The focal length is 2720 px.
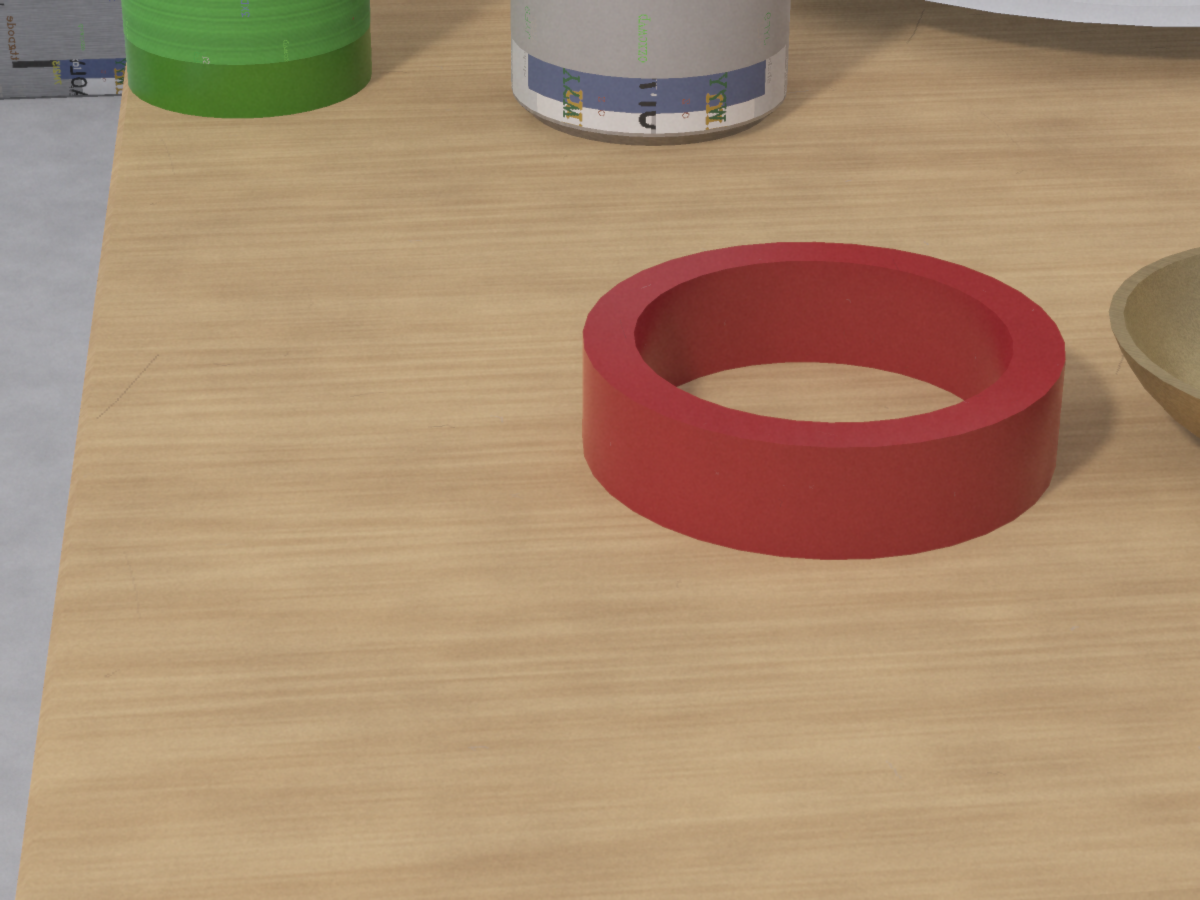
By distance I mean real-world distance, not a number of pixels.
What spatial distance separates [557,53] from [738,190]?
0.204 feet

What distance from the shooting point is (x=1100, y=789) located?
448mm

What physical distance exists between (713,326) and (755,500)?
78mm

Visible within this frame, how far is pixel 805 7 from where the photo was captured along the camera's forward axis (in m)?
0.806

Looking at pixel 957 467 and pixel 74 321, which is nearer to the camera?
pixel 957 467

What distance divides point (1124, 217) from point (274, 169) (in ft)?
0.697

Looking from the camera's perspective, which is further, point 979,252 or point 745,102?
point 745,102

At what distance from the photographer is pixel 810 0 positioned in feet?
2.664

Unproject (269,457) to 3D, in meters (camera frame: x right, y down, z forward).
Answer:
(-0.067, 0.002, 0.551)

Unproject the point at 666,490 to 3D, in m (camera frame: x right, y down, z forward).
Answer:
(0.013, 0.008, 0.522)

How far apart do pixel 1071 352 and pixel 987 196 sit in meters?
0.090

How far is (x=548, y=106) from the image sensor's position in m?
0.708

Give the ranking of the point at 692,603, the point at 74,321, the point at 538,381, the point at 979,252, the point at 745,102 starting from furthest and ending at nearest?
the point at 74,321
the point at 745,102
the point at 979,252
the point at 538,381
the point at 692,603

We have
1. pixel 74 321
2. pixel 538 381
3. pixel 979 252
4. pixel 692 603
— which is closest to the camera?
pixel 692 603

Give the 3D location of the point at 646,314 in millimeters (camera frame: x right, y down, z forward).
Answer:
(10, -28, 560)

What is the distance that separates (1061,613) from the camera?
498mm

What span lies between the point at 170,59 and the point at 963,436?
0.966 feet

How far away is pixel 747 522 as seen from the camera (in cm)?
51.5

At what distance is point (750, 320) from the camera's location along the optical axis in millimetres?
584

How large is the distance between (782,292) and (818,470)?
8.6 cm

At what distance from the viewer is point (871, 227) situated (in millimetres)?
658

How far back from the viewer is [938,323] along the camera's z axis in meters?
0.575
